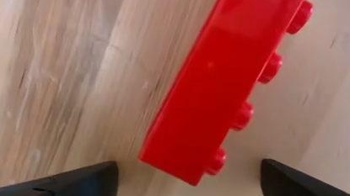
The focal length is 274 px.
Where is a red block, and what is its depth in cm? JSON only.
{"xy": [229, 72], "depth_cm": 8.0}
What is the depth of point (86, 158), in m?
0.107
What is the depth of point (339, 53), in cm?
10.1
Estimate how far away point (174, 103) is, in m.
0.083
